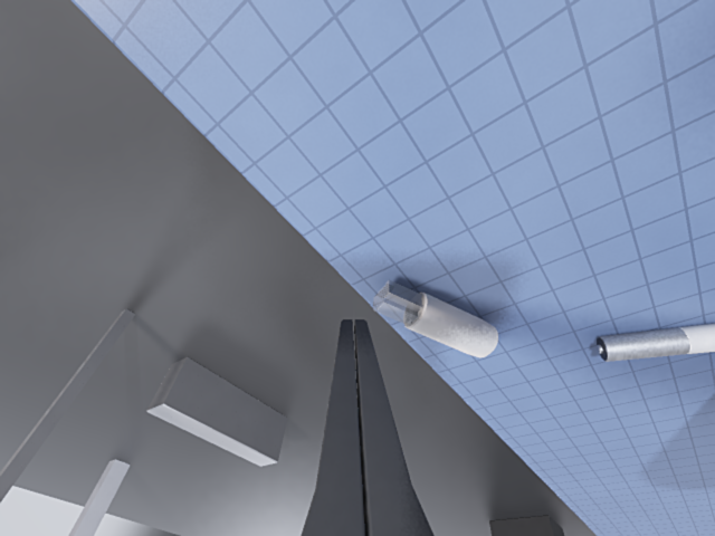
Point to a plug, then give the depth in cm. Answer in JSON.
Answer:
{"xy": [436, 319], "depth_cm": 13.1}

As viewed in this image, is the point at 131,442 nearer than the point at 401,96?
No

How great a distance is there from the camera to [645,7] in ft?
0.253

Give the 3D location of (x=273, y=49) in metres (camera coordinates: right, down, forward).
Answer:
(-0.021, -0.054, 0.088)

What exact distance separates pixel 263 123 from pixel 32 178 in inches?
46.97

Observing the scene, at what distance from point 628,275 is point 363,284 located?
3.79 inches

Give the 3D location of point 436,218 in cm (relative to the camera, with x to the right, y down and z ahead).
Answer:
(2.6, -1.6, 11.7)

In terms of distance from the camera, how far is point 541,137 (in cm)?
9.7

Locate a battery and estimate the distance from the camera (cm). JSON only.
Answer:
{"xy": [657, 343], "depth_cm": 13.8}

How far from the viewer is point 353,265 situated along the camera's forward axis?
133mm

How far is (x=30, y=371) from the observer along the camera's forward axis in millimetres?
1627

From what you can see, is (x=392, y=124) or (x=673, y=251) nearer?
(x=392, y=124)

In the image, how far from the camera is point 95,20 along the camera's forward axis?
0.283 ft

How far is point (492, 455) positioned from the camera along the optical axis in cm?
187.2

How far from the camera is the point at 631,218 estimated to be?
4.40 inches

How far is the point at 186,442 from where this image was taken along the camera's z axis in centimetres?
206.3

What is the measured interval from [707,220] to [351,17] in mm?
123

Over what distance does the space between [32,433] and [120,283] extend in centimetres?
46.6

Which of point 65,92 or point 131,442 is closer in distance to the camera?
point 65,92
